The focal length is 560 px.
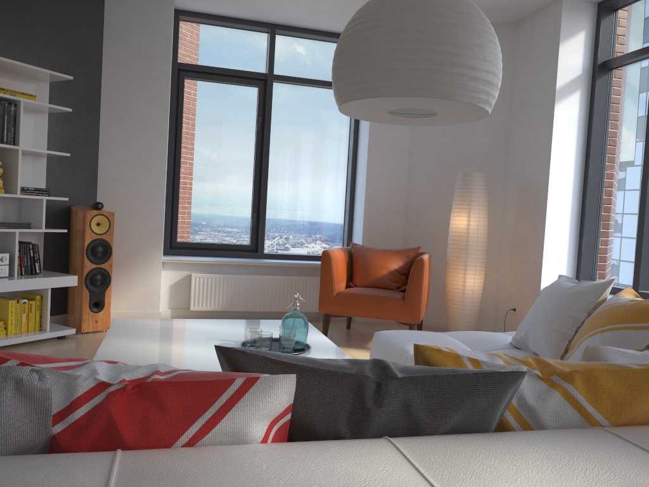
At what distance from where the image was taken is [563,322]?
8.93 ft

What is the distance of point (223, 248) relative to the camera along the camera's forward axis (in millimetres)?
5790

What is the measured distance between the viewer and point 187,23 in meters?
5.61

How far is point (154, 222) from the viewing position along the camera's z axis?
17.1 ft

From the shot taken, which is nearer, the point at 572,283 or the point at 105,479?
the point at 105,479

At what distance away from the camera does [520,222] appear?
5.07 meters

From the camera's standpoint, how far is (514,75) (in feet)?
17.2

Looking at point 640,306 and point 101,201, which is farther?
point 101,201

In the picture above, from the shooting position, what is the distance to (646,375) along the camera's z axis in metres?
1.06

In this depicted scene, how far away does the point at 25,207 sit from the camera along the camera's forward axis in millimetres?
4391

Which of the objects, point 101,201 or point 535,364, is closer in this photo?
point 535,364

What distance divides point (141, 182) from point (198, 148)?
2.64 feet

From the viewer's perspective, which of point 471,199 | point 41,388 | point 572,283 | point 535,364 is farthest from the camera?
point 471,199

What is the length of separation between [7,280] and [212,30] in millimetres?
3174

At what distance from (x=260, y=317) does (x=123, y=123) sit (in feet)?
7.36

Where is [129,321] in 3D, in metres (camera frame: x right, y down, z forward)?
(-1.05, 0.42, 3.03)

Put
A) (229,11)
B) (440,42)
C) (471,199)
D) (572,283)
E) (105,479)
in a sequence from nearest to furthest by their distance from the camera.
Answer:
1. (105,479)
2. (440,42)
3. (572,283)
4. (471,199)
5. (229,11)

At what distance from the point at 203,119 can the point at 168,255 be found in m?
1.42

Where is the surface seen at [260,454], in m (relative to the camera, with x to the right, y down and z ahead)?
(-0.09, 0.30, 0.80)

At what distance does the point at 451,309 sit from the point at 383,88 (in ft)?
11.9

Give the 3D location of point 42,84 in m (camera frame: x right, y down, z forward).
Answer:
(-2.26, -1.27, 4.51)

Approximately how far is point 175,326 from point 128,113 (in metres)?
2.82

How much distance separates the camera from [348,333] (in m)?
5.24
